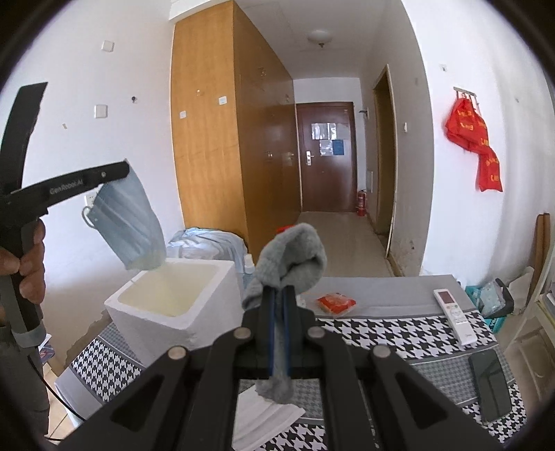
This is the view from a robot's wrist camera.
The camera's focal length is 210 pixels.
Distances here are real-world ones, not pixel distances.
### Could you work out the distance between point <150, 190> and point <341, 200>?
11 feet

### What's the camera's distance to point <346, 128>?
11 feet

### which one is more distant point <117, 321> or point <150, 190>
point <150, 190>

